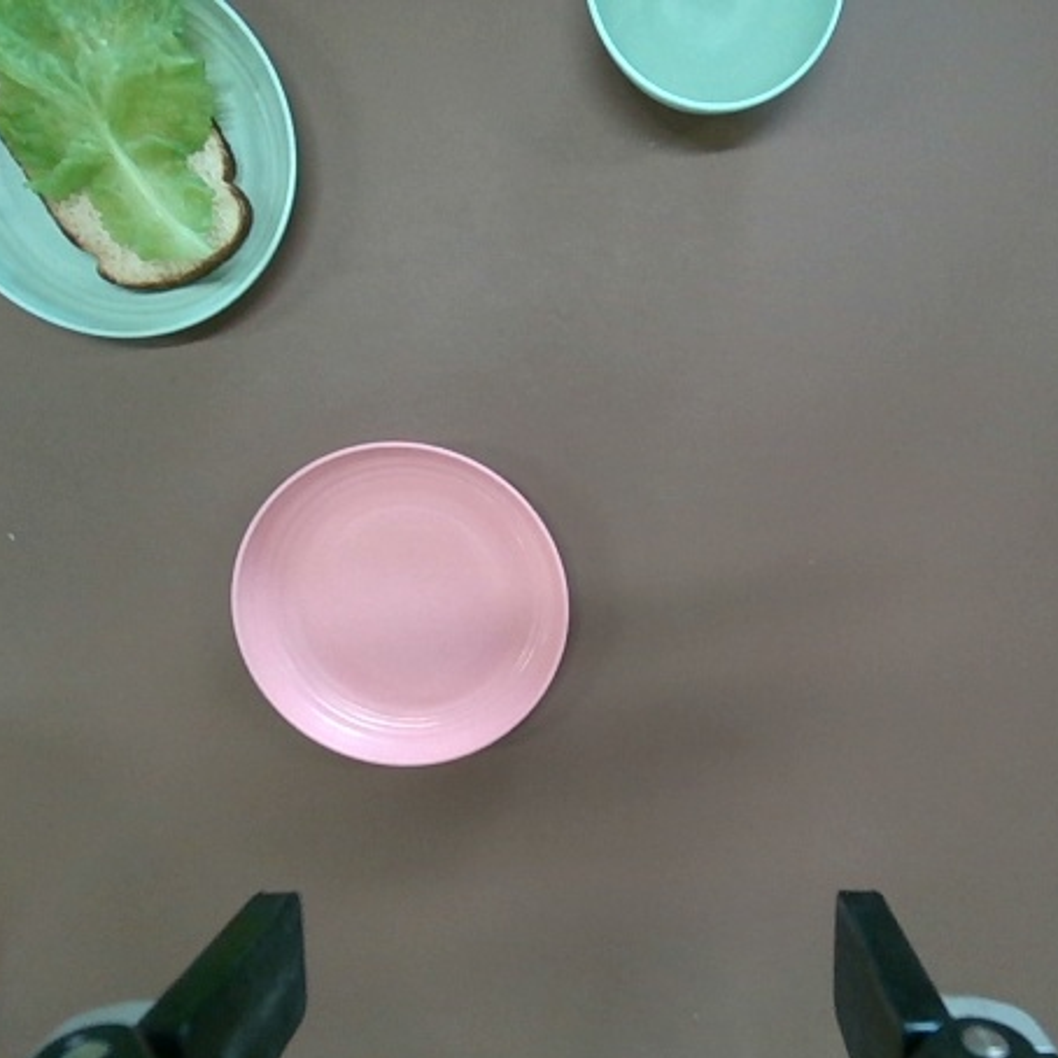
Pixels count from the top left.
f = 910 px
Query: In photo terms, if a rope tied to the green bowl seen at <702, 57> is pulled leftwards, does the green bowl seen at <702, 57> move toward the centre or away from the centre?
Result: toward the centre
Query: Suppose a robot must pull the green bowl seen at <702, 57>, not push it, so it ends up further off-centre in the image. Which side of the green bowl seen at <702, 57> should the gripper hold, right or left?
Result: right
